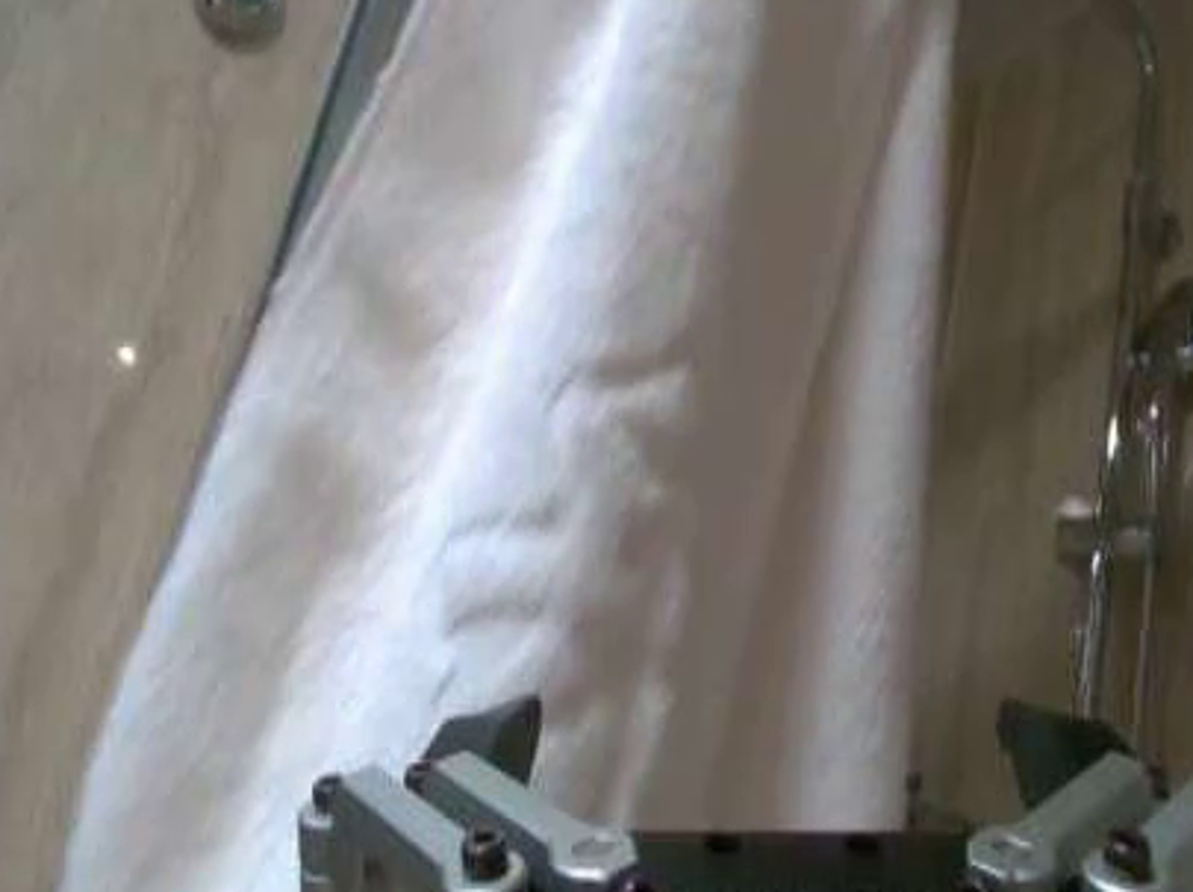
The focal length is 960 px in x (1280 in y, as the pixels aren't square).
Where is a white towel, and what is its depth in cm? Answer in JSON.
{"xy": [578, 416], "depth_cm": 25.1}
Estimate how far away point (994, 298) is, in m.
1.242
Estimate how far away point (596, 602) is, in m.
0.237
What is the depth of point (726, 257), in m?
0.286
